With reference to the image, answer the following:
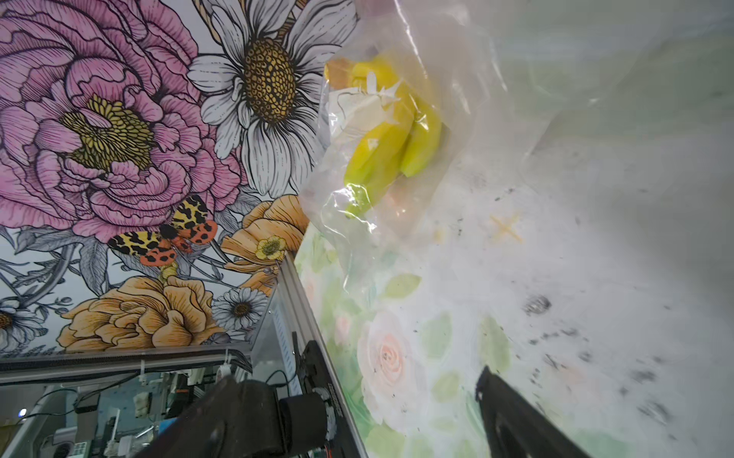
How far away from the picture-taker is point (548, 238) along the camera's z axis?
0.18m

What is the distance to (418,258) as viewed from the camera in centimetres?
27.3

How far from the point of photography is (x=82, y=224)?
391 mm

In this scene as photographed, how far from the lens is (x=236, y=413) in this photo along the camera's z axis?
3.53 inches

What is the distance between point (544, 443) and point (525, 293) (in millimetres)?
151

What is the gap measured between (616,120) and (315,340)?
0.41 m

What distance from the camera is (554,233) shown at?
0.599 ft

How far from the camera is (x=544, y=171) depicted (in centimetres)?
19.4

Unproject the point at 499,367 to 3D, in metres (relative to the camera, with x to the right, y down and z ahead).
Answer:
(0.107, 0.092, 0.198)

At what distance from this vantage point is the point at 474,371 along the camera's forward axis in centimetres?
21.1

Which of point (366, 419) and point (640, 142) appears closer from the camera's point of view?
point (640, 142)

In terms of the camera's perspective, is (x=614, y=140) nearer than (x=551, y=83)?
Yes

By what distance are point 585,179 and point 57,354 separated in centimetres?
80.3

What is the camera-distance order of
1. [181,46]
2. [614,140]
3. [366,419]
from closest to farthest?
[614,140] → [366,419] → [181,46]

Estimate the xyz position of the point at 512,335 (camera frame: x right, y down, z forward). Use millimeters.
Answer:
(115, 68, 194)

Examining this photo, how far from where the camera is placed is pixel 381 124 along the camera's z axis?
242 mm

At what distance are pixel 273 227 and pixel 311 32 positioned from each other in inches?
12.56
